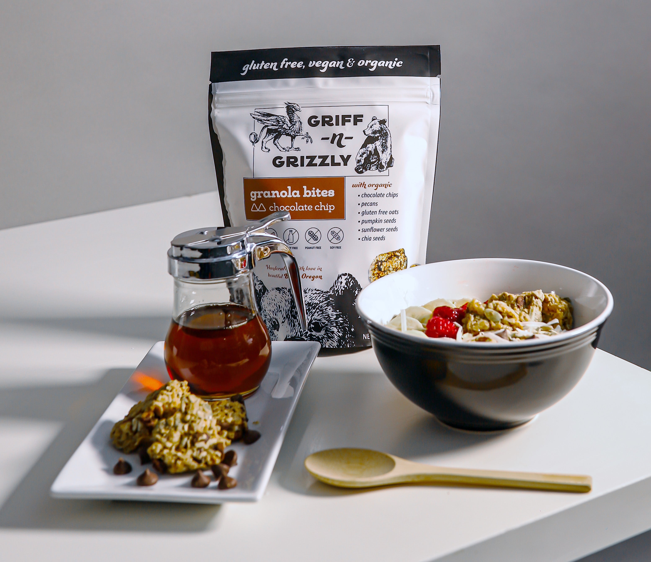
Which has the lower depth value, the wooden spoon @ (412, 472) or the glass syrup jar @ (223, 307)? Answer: wooden spoon
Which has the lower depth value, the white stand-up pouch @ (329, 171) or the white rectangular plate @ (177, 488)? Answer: white rectangular plate
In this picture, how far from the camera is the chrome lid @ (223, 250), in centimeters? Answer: 63.5
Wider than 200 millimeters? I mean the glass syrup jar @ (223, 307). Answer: Nope
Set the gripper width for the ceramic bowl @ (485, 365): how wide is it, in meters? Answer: 0.138
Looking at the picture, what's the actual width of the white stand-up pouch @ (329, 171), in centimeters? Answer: 16.9
